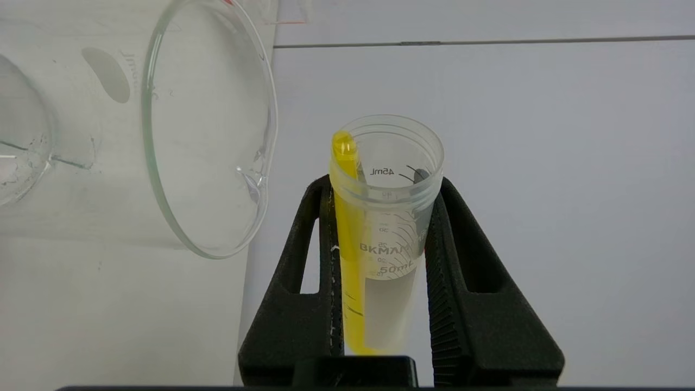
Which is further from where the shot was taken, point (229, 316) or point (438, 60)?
point (438, 60)

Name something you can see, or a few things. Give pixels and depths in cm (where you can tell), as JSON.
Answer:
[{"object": "tube", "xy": [380, 228], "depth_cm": 10.7}, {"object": "beaker", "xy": [209, 125]}]

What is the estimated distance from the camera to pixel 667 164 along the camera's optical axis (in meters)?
0.343

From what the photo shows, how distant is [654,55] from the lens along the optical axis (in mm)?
362

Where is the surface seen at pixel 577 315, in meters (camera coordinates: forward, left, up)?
(0.331, -0.215, -0.109)

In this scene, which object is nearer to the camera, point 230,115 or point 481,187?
point 230,115

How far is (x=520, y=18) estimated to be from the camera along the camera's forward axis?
385 millimetres

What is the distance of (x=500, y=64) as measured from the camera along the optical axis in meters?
0.381

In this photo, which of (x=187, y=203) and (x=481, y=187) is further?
(x=481, y=187)

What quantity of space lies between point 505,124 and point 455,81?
2.78 inches

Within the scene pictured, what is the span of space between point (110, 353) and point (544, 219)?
367 mm

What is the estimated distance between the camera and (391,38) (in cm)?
40.4

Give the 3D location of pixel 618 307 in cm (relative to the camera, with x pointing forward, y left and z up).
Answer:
(32.8, -25.1, -10.0)

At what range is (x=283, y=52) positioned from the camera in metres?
0.422

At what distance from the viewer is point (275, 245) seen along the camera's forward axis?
0.384 metres

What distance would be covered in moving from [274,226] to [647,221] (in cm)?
37.2

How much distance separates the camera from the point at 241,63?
341 millimetres

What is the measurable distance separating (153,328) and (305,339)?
0.205m
